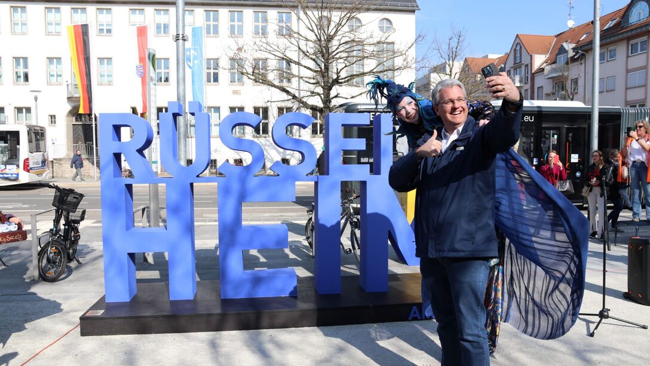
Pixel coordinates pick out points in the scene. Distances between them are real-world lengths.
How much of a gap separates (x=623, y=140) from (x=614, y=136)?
0.28 meters

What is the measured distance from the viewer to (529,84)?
5672cm

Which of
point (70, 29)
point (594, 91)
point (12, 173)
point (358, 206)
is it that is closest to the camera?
point (358, 206)

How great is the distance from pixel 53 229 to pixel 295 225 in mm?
5510

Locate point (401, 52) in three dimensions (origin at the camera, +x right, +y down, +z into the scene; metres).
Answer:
(3.85, -6.54, 24.78)

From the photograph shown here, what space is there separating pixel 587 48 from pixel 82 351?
149ft

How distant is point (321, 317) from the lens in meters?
4.69

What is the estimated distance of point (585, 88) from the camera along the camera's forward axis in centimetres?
3716

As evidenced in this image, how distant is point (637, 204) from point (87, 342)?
983 cm

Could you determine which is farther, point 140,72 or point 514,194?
point 140,72

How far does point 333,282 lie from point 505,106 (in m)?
3.18

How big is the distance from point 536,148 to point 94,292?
41.8 ft

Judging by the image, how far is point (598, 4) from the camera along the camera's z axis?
40.8ft

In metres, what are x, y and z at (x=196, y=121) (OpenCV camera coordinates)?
(-1.30, -0.63, 5.00)

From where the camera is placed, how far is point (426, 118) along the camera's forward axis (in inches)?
130

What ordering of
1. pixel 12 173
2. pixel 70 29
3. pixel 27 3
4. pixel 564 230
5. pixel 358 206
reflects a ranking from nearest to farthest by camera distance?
1. pixel 564 230
2. pixel 358 206
3. pixel 12 173
4. pixel 70 29
5. pixel 27 3

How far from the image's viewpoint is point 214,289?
541 cm

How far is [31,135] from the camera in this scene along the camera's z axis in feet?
79.4

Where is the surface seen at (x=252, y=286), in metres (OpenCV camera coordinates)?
(-0.74, 1.06, 5.06)

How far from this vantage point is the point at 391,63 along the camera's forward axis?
29.8m

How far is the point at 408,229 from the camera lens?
550cm

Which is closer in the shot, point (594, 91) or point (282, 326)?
point (282, 326)

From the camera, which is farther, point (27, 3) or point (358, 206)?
point (27, 3)
